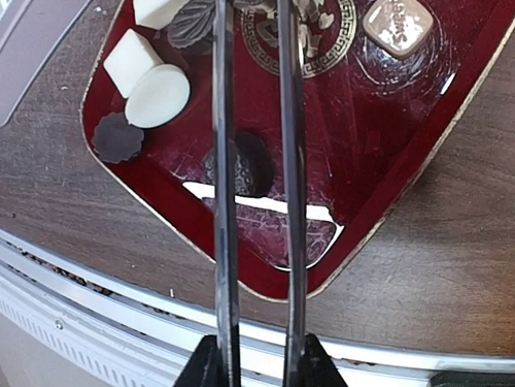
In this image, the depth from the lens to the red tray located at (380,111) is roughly 147 mm.
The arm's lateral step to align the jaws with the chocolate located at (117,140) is 75 mm to the left.
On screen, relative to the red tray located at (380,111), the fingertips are lower.
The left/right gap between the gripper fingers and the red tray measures 54 mm to the right.
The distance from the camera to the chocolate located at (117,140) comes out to 177 mm.
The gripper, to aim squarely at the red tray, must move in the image up.
